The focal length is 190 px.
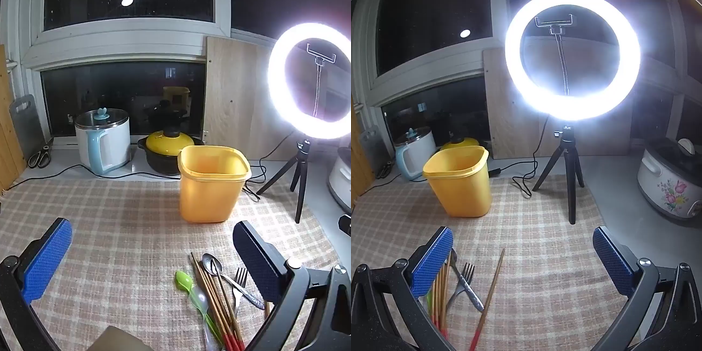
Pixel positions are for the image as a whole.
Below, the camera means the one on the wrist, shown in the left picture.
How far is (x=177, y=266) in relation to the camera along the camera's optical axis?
340 mm

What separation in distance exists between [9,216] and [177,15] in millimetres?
768

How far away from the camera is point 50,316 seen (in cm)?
21.1

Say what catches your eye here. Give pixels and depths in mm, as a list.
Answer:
- white kettle [104,143]: 500 mm
- yellow bin [213,184]: 353 mm
- fork [240,279]: 317 mm
- green spoon [186,282]: 309 mm
- metal spoon [211,265]: 340 mm
- checked cloth [119,237]: 378 mm

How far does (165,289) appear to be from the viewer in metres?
0.30

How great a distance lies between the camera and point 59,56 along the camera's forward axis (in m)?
0.46

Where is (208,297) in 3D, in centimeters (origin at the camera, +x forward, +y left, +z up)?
(28.4, -6.2, -20.7)

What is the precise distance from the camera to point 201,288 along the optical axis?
0.30m

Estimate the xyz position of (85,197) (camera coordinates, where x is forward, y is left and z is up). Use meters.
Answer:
(0.463, 0.229, -0.058)

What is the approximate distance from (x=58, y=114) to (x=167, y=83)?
445mm

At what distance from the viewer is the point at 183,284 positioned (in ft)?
1.00

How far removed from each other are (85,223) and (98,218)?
0.03 metres

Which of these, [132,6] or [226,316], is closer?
[226,316]

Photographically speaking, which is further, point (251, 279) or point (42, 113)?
point (42, 113)

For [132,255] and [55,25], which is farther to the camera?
[55,25]

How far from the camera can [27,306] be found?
39 mm

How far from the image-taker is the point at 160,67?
23.25 inches

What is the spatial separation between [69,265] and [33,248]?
1.000 feet
